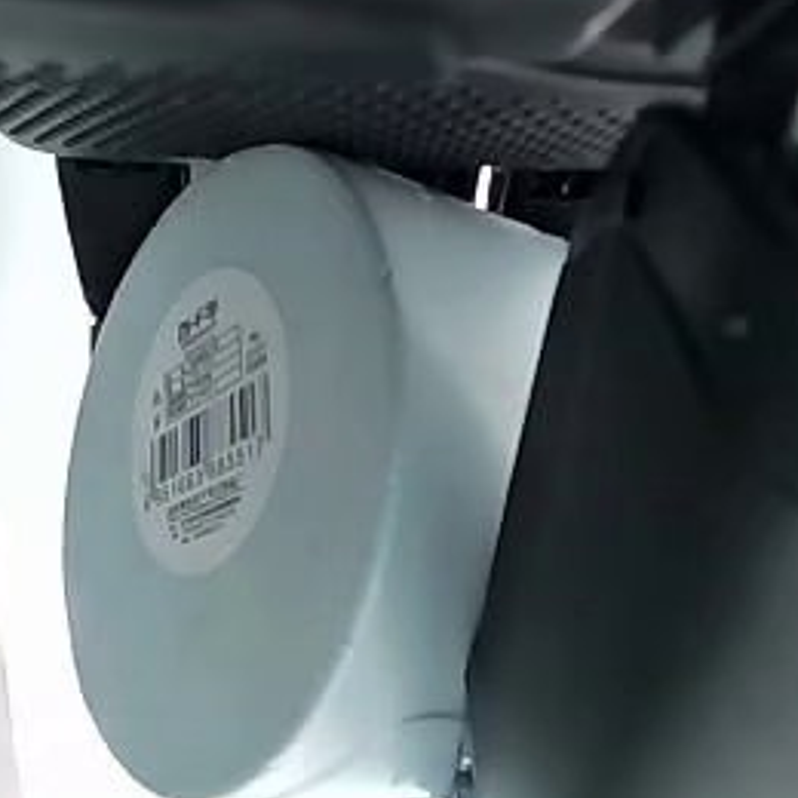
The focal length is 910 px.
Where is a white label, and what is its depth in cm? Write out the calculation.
Pixel: (213, 406)
Endpoints: (210, 274), (210, 569)
Apparent size = 569 - 274 = 295 px
True size ≈ 3.1 cm
Depth = focal length * true size / apparent size = 910 * 3.1 / 295 = 9.6 cm
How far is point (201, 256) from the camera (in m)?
0.10
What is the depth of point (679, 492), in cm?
4.9
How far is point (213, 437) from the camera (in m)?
0.09
